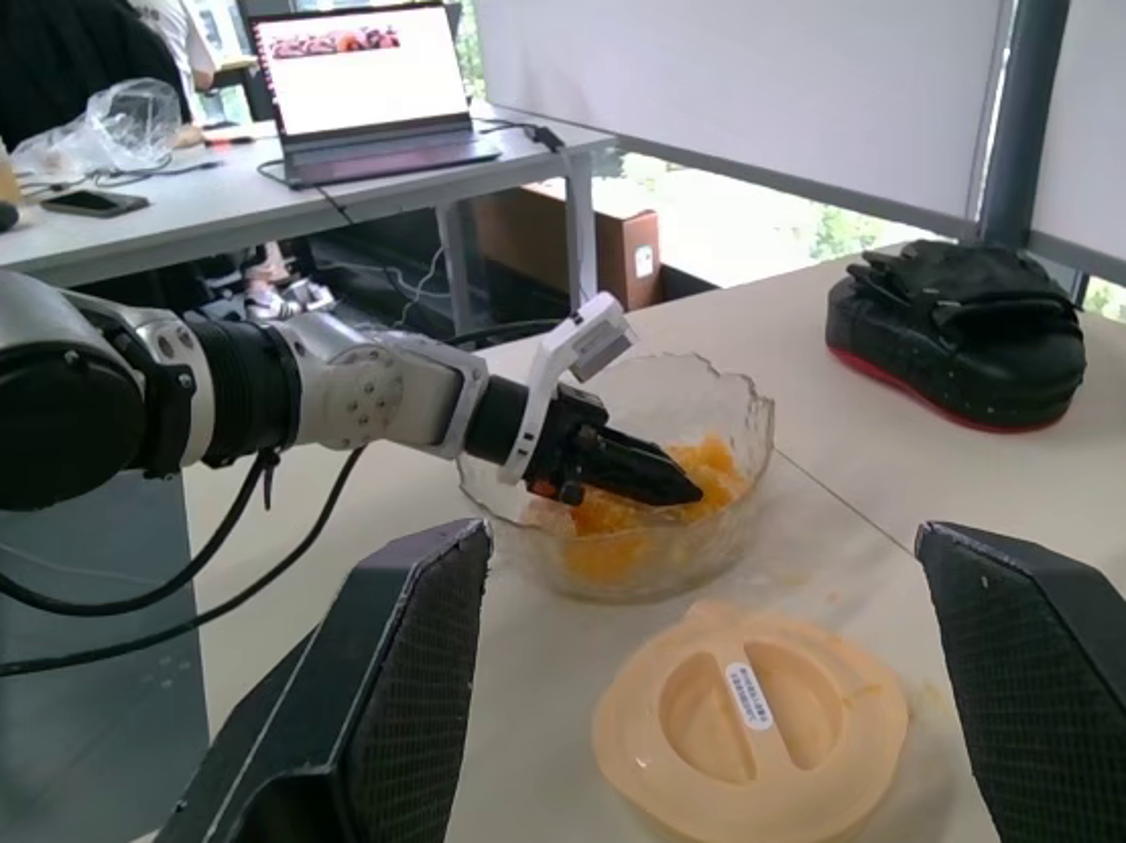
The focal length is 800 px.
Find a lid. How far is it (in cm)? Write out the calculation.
Position in the image: (748, 730)
Opposite edges: (626, 662), (870, 808)
Size in the image = sqrt((870 - 626)^2 + (808 - 662)^2) = 284 px
True size: about 12.3 cm
Distance from the camera = focal length * true size / size in the image = 800 * 12.3 / 284 = 34.6 cm
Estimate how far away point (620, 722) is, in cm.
35.4
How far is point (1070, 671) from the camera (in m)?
0.069
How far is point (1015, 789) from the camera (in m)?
0.078
